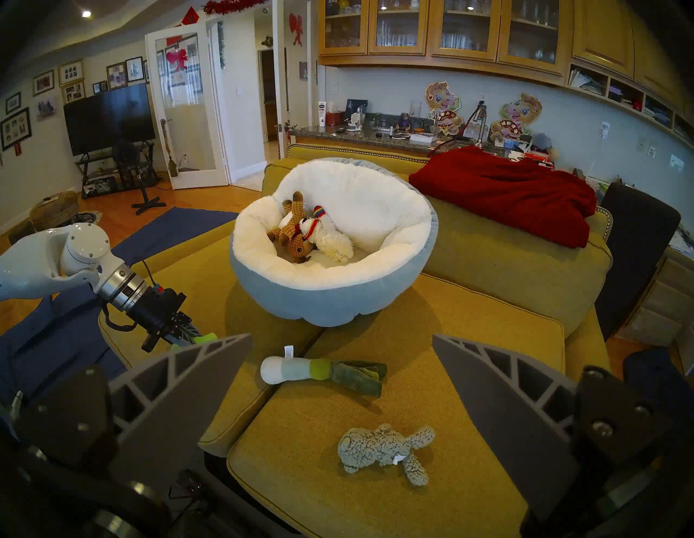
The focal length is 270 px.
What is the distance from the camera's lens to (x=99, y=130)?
9.663ft

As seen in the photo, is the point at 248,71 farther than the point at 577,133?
Yes

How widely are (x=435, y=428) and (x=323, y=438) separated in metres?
0.197

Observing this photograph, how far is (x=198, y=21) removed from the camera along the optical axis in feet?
7.791

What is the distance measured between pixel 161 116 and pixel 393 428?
4078mm

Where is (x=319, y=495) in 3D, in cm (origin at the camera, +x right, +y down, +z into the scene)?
(-3.7, 36.0, 36.7)

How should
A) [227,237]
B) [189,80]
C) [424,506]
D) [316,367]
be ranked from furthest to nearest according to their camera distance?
[189,80] → [227,237] → [316,367] → [424,506]

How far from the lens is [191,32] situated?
2426 millimetres

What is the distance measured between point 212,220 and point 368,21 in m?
2.198

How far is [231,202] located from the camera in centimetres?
304.3

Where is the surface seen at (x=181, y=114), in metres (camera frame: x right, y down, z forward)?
(-2.094, -1.982, 3.083)

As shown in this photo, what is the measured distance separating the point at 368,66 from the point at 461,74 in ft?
2.426

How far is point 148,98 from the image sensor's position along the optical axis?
313.8 centimetres

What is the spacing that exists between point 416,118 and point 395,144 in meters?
0.685

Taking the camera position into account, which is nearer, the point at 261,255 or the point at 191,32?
the point at 261,255

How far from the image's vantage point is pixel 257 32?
312.1 cm

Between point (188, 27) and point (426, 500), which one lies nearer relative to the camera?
point (426, 500)

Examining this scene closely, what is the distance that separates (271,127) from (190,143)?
1.373m

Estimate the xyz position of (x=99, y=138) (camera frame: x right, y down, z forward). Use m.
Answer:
(-3.424, -1.804, 2.993)

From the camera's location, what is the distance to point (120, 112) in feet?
9.906

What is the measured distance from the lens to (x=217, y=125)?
10.312ft

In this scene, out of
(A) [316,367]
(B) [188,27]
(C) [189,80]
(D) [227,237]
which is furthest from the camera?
(C) [189,80]

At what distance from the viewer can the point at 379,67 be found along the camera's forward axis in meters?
1.945
